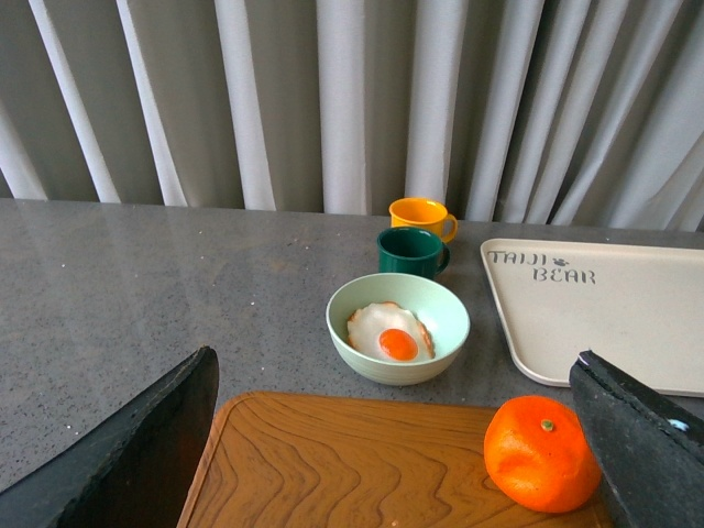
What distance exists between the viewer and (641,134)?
2.016 feet

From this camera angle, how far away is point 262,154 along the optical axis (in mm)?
644

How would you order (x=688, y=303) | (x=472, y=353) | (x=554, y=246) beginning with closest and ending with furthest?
(x=472, y=353) < (x=688, y=303) < (x=554, y=246)

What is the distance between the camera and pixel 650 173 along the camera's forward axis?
2.027 ft

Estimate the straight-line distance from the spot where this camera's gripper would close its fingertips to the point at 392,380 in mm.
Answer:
270

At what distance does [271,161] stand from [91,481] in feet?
2.06

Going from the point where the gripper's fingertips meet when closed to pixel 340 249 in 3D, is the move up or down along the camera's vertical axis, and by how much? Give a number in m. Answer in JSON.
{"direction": "up", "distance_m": 0.051}

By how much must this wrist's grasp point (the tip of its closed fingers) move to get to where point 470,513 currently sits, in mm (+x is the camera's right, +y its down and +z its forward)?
(71, 142, 191)

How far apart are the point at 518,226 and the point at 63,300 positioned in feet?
2.05

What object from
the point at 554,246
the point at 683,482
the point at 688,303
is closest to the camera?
the point at 683,482

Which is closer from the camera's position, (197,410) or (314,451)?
(197,410)

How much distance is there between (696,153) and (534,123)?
222mm

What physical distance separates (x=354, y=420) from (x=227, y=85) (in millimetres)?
512

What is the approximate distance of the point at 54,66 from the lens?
23.49 inches

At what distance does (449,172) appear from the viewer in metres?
0.68

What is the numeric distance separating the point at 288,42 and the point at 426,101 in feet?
0.66

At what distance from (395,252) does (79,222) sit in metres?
0.50

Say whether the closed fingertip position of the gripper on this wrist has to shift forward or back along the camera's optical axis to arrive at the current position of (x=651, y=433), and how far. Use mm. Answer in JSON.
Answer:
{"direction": "back", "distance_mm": 26}

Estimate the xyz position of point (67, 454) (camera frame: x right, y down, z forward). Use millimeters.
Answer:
(-43, 28, 66)

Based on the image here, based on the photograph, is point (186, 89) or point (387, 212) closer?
point (186, 89)

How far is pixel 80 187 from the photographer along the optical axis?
0.76 meters

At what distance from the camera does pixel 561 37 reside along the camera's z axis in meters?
0.52

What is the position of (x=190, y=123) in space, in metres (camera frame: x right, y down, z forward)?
(-0.238, -0.218, 0.648)

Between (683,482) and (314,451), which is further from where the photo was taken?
(314,451)

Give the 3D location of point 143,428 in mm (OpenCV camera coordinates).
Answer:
(-34, 26, 71)

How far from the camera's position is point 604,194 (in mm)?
673

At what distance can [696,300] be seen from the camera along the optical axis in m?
0.51
